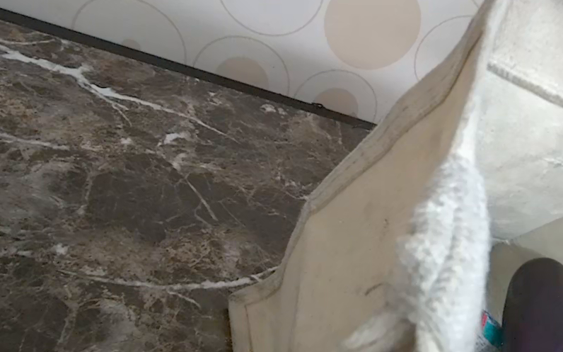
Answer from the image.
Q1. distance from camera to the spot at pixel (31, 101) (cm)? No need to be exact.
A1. Estimated at 44 cm.

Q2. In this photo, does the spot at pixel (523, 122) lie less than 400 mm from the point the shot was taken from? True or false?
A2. True

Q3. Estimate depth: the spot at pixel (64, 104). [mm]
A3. Roughly 446 mm.

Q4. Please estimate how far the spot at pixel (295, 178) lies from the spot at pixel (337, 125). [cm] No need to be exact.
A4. The distance is about 10 cm.

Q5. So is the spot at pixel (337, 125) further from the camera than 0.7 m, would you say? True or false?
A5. False

